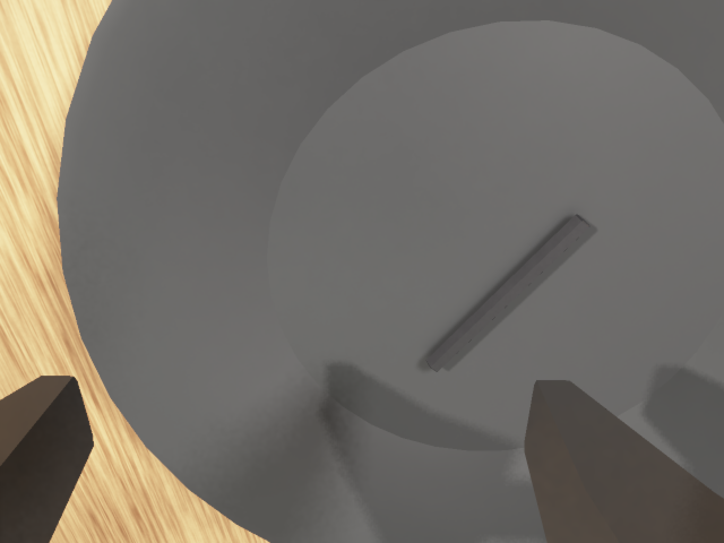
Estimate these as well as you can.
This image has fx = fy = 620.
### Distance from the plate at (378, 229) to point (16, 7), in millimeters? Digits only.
85

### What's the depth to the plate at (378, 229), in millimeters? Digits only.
138

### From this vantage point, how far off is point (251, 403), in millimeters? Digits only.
153

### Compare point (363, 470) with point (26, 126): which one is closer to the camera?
point (26, 126)

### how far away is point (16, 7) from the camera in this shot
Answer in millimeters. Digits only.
121

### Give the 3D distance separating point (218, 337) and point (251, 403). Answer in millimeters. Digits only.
20

